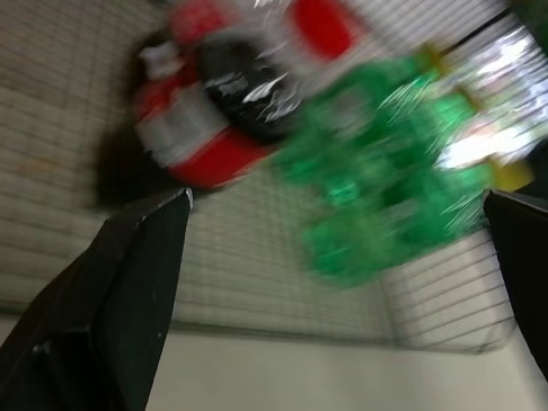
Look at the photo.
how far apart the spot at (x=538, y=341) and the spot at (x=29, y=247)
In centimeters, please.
21.4 centimeters
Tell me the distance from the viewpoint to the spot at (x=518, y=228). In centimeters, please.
8.7 centimeters.
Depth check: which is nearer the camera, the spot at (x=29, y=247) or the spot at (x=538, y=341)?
The spot at (x=538, y=341) is nearer.
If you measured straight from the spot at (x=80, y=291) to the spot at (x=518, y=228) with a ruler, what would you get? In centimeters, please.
Around 8.0 centimeters, point to point.
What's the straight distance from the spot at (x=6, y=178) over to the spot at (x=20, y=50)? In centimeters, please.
About 8.5 centimeters, straight-line.
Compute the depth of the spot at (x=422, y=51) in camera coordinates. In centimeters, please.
I'd estimate 32.3 centimeters.
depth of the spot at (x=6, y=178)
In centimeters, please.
Its depth is about 22.1 centimeters.
